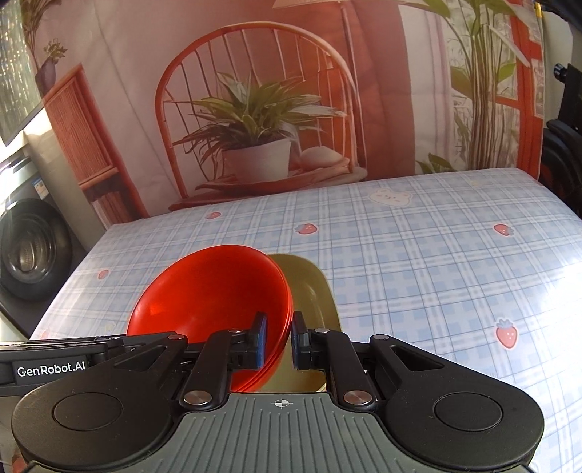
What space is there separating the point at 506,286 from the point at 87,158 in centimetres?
86.0

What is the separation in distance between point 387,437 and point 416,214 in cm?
35.1

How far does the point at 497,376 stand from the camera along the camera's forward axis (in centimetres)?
15.4

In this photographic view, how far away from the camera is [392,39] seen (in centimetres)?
35.6

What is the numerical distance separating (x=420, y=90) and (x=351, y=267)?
0.414 meters

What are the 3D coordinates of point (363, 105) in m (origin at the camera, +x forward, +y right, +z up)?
(0.461, 0.167, 0.289)

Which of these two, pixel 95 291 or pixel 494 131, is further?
pixel 494 131

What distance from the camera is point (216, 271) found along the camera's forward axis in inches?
7.51

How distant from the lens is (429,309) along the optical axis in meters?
0.228

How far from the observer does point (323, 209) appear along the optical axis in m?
0.401

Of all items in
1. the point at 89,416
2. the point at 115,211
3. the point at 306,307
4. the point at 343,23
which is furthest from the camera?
the point at 115,211

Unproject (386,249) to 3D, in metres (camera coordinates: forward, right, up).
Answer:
(0.305, 0.127, 0.004)

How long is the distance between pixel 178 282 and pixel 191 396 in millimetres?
142

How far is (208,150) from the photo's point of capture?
54.3 centimetres

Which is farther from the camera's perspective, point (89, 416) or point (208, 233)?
point (208, 233)

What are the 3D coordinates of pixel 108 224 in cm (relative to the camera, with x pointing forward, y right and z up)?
(68.3, -49.8, 8.3)

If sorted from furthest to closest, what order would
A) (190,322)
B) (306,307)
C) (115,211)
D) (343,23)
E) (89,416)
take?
(115,211), (343,23), (306,307), (190,322), (89,416)

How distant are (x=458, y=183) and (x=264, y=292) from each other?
0.398 metres

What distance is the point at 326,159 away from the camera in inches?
21.54

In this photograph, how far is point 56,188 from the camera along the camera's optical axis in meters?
1.034

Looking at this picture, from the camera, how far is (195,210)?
0.513 m

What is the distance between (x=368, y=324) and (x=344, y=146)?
0.413 meters
